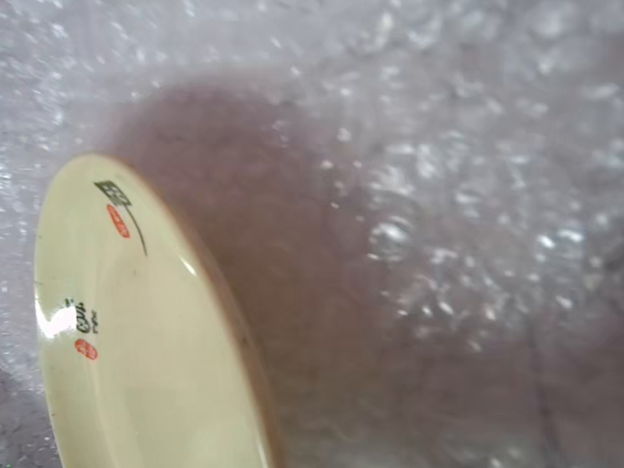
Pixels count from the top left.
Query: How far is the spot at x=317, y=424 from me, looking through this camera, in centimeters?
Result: The depth is 12.0 cm.
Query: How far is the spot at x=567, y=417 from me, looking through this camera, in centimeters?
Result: The depth is 7.9 cm.
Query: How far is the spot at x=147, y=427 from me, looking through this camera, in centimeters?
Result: The depth is 15.2 cm.
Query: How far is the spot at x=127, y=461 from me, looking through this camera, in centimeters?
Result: The depth is 16.6 cm.
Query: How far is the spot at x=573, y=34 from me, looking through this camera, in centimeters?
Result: The depth is 6.9 cm.
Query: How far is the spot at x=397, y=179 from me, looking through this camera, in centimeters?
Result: The depth is 9.0 cm.
